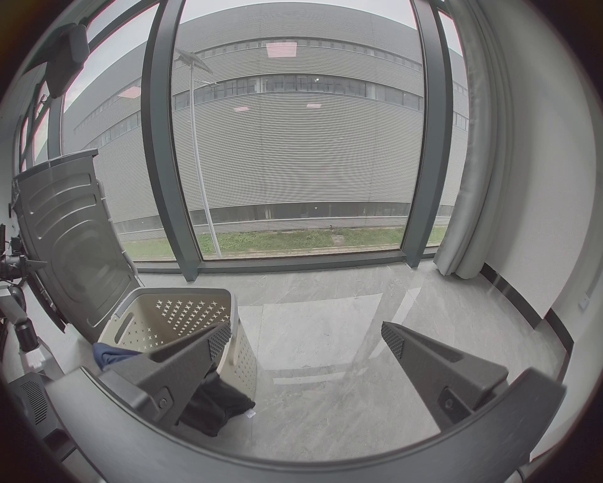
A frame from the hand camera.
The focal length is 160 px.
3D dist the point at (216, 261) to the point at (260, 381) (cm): 80.3
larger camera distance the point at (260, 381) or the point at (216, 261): point at (216, 261)
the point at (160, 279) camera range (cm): 90.2
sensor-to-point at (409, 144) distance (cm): 77.4
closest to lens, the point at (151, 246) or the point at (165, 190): point at (165, 190)
